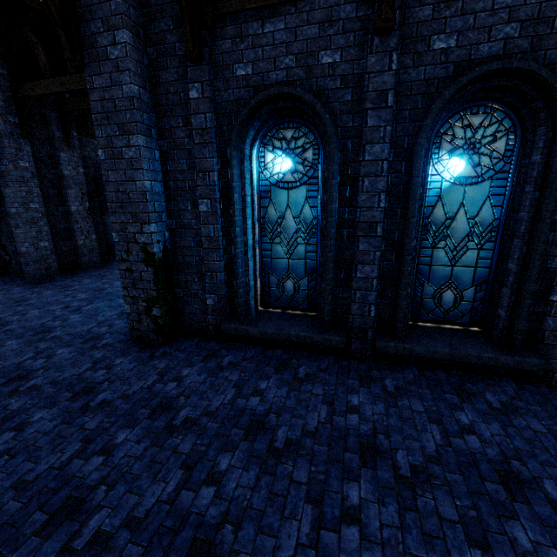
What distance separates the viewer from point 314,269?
18.5 feet

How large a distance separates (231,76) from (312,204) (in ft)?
8.35

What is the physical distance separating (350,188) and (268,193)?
162 centimetres

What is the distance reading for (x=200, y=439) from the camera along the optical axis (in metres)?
3.67

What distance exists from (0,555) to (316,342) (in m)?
4.39

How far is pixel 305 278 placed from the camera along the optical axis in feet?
18.8

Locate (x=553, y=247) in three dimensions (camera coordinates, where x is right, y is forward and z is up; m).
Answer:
(4.13, 4.19, 0.46)

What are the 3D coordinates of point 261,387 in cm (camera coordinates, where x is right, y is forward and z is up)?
(-28, 467, -183)

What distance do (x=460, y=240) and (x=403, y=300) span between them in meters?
1.48

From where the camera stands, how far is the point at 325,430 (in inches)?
149

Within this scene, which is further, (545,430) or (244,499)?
(545,430)

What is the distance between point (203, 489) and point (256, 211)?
4475 mm

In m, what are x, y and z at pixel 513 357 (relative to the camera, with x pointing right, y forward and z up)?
(3.70, 4.39, -1.24)

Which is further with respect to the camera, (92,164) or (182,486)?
(92,164)

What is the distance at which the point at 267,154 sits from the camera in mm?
5289

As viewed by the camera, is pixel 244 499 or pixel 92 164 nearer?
pixel 244 499

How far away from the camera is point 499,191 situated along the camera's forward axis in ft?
14.8

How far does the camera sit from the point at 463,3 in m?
3.73

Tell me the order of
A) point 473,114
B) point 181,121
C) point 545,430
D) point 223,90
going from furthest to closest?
point 181,121 → point 223,90 → point 473,114 → point 545,430

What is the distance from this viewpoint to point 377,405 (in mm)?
4250

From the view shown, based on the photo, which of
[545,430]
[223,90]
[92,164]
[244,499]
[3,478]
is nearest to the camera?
[244,499]

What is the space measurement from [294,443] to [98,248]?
14.3 m

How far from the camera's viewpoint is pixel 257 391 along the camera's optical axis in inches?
181
